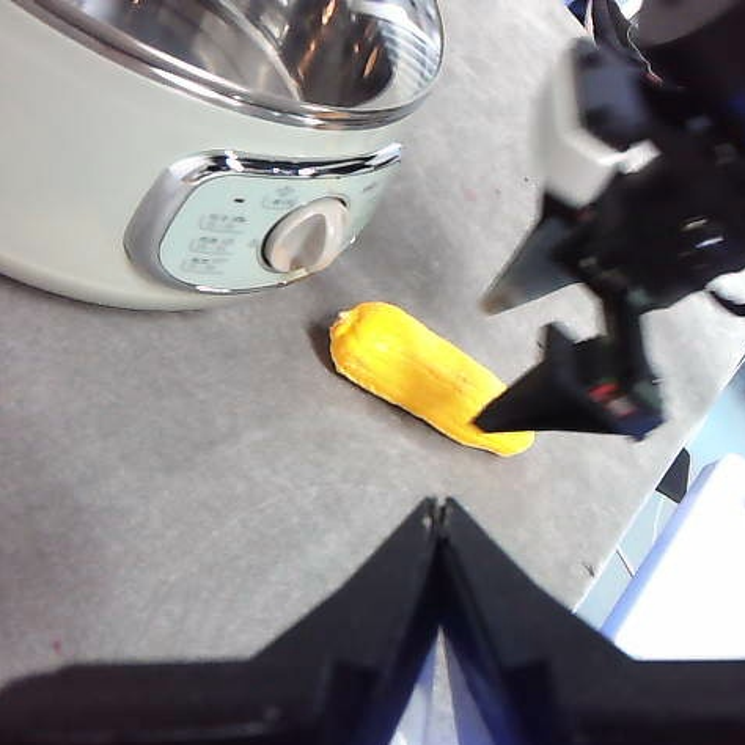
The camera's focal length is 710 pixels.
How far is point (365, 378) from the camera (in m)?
0.373
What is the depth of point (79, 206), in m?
0.249
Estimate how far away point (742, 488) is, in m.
0.568
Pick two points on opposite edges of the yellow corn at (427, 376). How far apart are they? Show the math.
Actual span ≈ 13.3 cm
Endpoints: (337, 320), (532, 442)
Span in the image = √((532 - 337)² + (442 - 320)²) = 230 px
